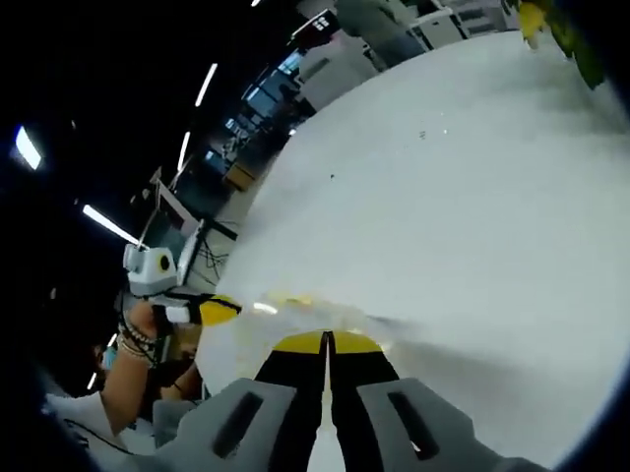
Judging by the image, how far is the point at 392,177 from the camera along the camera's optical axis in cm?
30.7

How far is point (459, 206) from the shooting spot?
0.659ft

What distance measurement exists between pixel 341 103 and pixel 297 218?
0.639 m

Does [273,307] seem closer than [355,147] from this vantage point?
Yes

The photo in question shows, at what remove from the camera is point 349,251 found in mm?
297

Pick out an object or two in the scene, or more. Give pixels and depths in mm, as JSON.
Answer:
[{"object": "container", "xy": [295, 319], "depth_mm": 306}]

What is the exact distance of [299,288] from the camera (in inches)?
13.30

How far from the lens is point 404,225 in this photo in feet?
0.816

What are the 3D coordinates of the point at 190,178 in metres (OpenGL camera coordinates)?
(-3.911, 1.801, -5.052)

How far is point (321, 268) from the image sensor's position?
1.056 feet

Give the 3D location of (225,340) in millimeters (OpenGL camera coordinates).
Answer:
(-250, -261, -448)

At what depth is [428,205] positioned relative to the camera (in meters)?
0.234

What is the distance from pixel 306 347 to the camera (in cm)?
9.2

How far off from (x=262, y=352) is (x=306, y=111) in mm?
5391

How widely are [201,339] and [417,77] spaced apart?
110.7 cm

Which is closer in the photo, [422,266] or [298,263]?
[422,266]

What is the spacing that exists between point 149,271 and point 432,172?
42.4 centimetres

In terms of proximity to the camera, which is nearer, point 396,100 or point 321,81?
point 396,100
